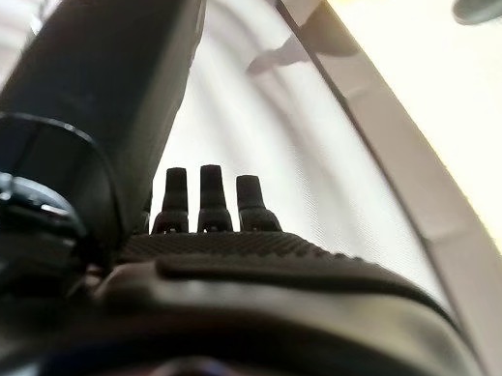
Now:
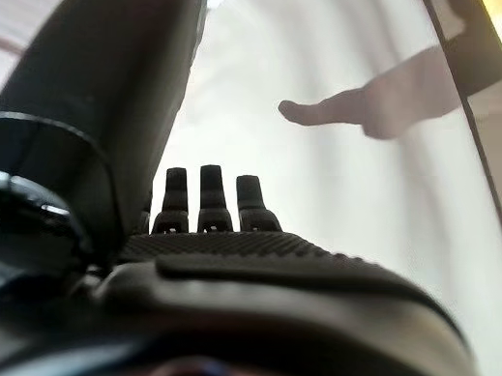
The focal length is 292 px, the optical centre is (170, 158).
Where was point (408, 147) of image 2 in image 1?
[309, 141]
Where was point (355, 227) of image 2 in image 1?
[290, 223]
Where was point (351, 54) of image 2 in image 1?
[243, 76]
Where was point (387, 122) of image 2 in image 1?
[287, 125]
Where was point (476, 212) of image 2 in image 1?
[377, 176]
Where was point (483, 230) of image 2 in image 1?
[386, 189]
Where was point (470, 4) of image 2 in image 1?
[322, 7]
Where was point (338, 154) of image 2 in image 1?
[257, 164]
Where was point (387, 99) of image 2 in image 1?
[281, 106]
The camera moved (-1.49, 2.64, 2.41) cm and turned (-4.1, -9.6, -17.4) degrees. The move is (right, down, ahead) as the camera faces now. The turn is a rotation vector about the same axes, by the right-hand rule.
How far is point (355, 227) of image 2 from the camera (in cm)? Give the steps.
Match in image 1: (290, 223)
Lens distortion: small
With the camera's turn undone = (290, 223) rotated by (4.1, 9.6, 17.4) degrees = (324, 248)
Shift in x = 324 - 355 = -31 px
Pixels from centre = 324 - 170 = 154 px
Depth = (focal length × move right - pixels from centre × move ahead) / shift = (292 × (-1.49) - 154 × 2.41) / (-31) = (-435.08 - 371.14) / (-31) = -806.22 / (-31) = 26.0 cm
